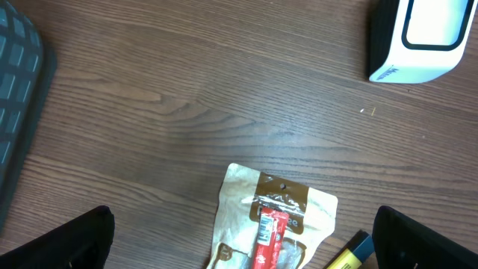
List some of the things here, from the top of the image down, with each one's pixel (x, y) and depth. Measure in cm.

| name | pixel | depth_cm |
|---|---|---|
| dark green plastic basket | [28, 66] | 27.4 |
| white plastic bag | [244, 191] | 31.5 |
| red packet | [272, 224] | 29.1 |

